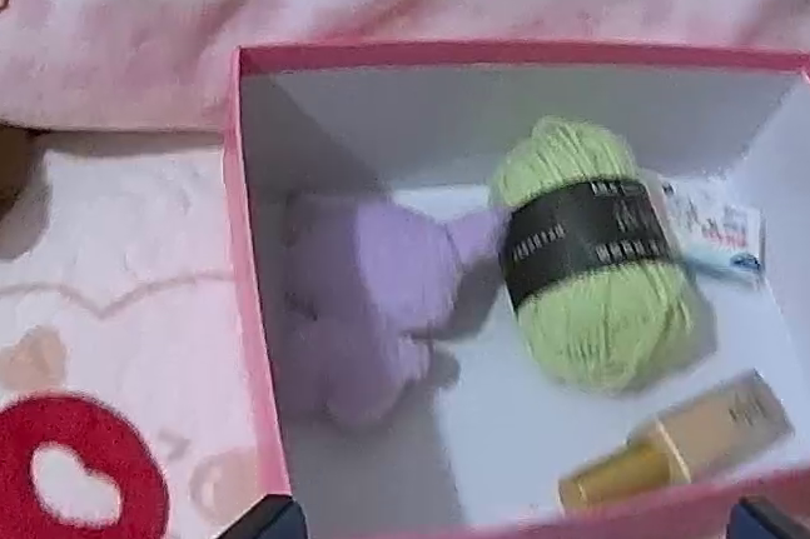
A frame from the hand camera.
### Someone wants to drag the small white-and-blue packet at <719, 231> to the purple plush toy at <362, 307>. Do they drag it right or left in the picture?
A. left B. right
A

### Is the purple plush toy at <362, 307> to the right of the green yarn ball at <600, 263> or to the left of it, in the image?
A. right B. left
B

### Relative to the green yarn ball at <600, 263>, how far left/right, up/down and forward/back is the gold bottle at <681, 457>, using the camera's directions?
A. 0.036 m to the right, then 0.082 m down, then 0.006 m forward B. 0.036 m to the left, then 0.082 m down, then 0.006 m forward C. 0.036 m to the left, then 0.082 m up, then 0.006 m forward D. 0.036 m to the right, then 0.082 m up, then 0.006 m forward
A

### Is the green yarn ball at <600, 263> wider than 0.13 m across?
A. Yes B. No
B

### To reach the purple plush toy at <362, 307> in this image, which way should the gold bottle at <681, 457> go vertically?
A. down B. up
B

